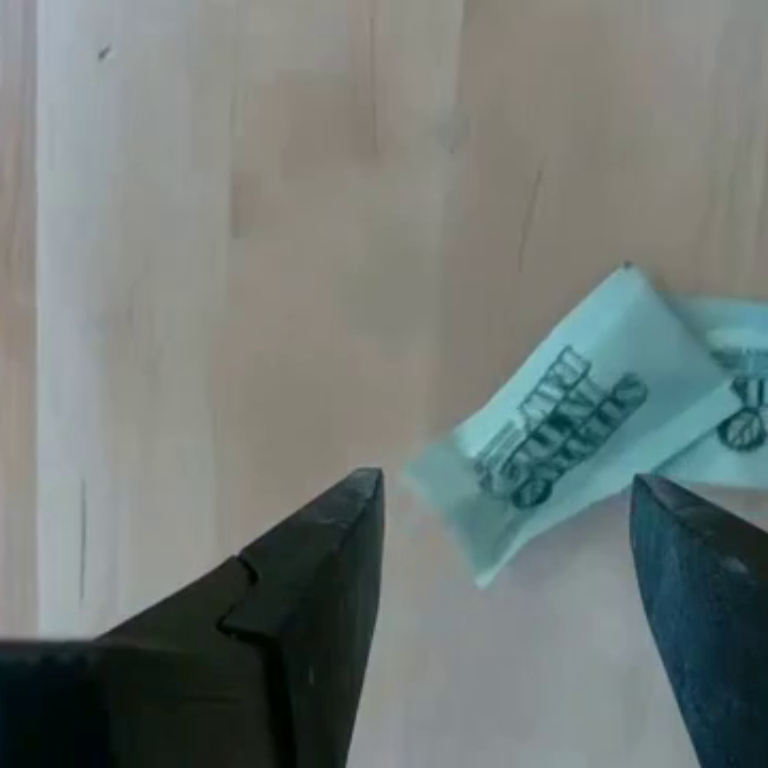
end effector lateral offset to the pale green stevia sachet seen at (x=617, y=393) (inches; use signs: + is left)	-0.8
the pale green stevia sachet seen at (x=617, y=393) forward distance from tips along the gripper's pointing direction (inches)	0.9
fingers-to-pale green stevia sachet seen at (x=617, y=393) vertical offset, tool frame (inches; count up as positive)	0.4
